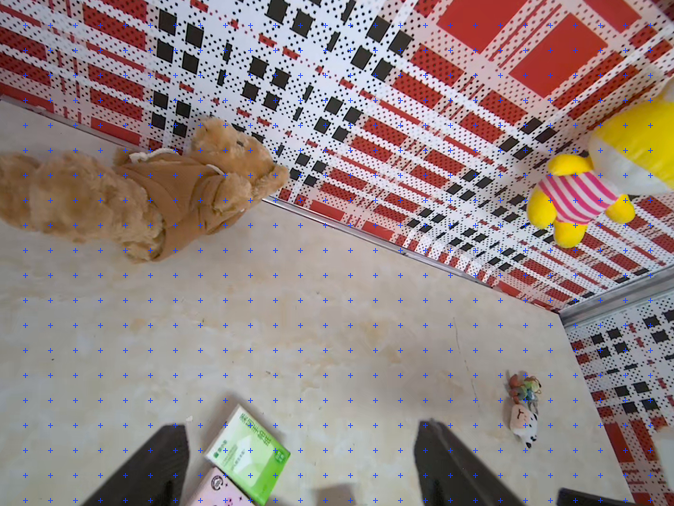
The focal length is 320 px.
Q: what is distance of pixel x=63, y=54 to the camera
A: 0.372 meters
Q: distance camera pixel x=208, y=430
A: 0.321 meters
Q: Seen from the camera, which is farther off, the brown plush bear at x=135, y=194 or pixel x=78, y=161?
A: the brown plush bear at x=135, y=194
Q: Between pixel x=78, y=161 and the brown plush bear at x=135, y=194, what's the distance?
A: 0.062 meters
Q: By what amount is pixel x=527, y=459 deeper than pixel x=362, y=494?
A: 0.171 meters
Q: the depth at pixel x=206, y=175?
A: 0.348 meters
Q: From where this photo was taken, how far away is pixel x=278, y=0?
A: 0.350 meters
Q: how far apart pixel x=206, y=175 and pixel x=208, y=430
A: 0.260 meters
